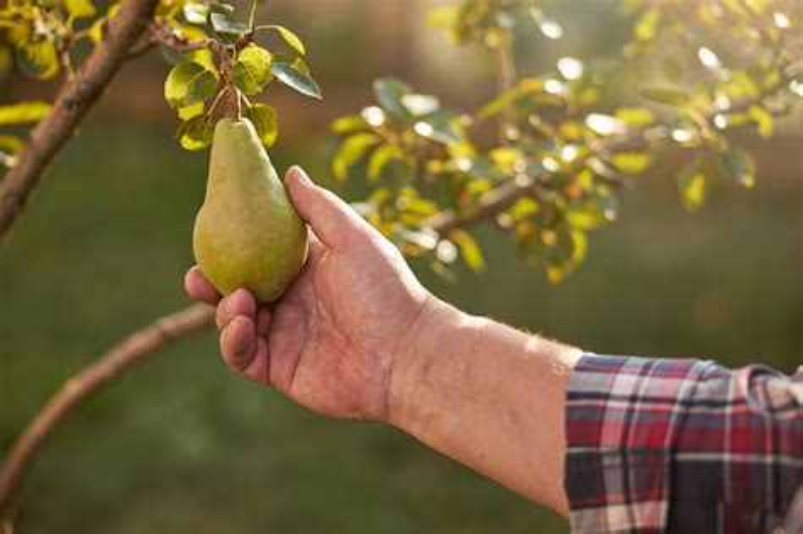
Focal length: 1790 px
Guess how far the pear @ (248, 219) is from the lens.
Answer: Approximately 96.7 cm.
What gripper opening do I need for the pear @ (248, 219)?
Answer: Approximately 5.6 cm.
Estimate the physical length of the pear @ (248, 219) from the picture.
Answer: Approximately 10.0 cm.
